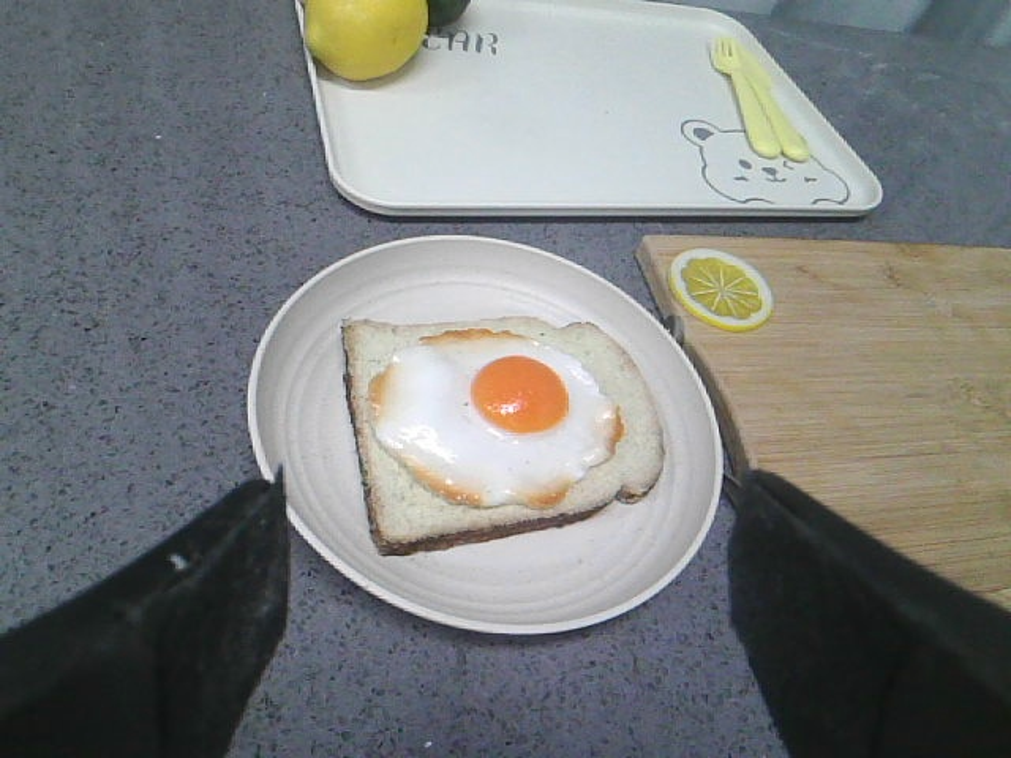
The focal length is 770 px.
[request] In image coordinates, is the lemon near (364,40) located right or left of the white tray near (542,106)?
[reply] left
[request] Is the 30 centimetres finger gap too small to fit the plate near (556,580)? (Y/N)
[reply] N
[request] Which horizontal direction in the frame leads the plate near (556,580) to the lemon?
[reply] left
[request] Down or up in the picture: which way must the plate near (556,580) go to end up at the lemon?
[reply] up
